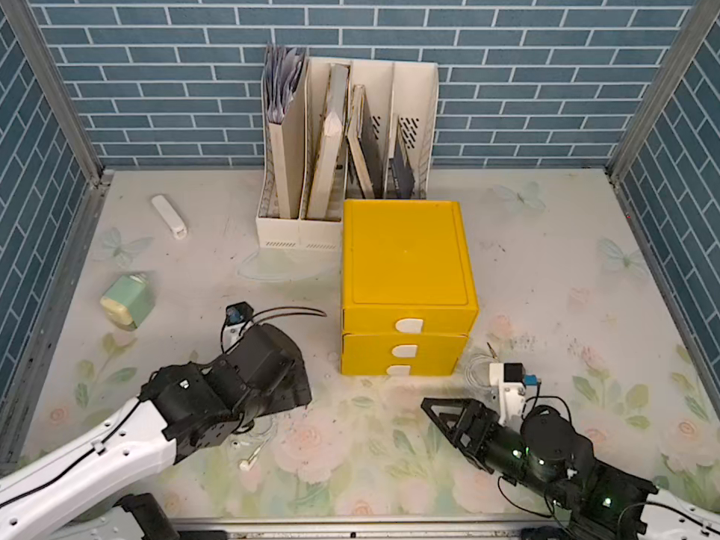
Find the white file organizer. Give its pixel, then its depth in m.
(337, 131), 0.941 m
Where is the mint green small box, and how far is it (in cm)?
(128, 298), 93.7 cm
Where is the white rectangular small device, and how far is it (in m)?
(178, 228), 1.095 m
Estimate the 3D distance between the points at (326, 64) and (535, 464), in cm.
74.9
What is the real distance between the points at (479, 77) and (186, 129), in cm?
62.3
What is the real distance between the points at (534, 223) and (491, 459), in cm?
58.7
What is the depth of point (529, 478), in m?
0.679
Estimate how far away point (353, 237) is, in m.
0.835
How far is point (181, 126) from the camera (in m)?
1.183
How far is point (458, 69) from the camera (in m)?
1.075
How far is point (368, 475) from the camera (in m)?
0.831
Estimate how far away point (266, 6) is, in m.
0.977
